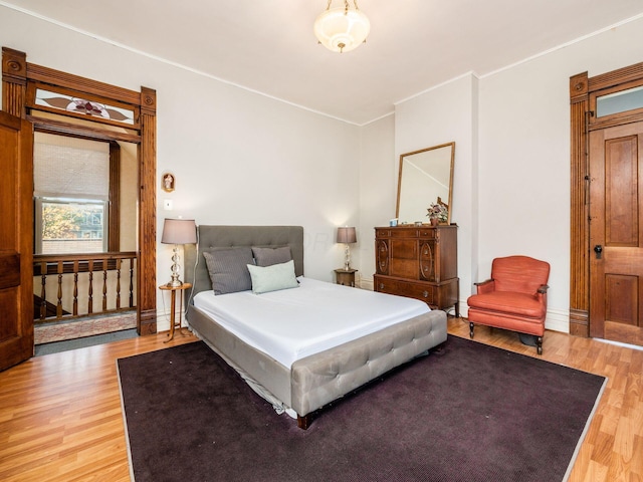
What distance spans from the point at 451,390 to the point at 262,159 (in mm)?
3613

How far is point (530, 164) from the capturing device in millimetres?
3682

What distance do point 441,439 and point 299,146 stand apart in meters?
4.20

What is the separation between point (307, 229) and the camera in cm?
496

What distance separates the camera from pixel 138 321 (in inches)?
136

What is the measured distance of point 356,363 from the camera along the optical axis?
205 cm

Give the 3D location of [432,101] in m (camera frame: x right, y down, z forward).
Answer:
(1.58, -1.98, 4.31)

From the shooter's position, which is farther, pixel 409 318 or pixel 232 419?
pixel 409 318

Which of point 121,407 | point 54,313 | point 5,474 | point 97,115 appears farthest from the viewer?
point 54,313

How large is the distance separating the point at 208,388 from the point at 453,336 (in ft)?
8.42

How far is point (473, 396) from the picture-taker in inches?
85.0

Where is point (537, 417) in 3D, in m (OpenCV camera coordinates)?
(1.36, 1.11, 1.91)

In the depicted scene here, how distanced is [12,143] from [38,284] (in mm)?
2732

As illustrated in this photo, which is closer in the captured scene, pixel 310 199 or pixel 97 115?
pixel 97 115

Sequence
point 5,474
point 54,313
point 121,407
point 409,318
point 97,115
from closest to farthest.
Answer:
1. point 5,474
2. point 121,407
3. point 409,318
4. point 97,115
5. point 54,313

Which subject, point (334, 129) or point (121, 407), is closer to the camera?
point (121, 407)

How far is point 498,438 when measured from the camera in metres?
1.72

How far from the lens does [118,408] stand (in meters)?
2.05

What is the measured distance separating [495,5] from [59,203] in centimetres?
646

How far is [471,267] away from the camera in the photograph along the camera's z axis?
4.01 meters

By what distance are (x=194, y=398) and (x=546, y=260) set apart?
3.93 m

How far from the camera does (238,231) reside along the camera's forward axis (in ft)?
13.0

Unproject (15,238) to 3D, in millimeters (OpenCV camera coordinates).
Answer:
(-2747, -23, 2725)
